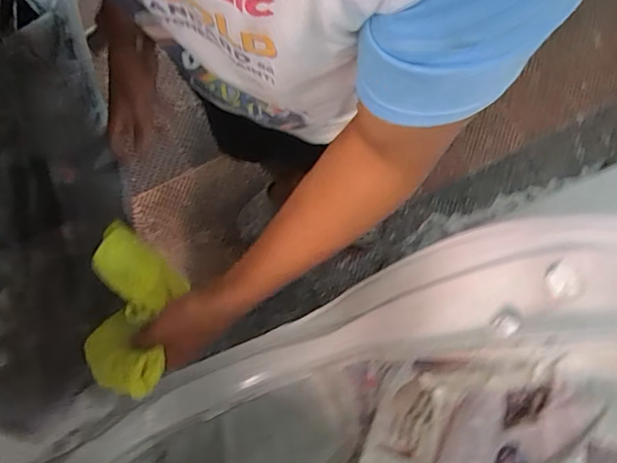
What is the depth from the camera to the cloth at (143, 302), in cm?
53.1
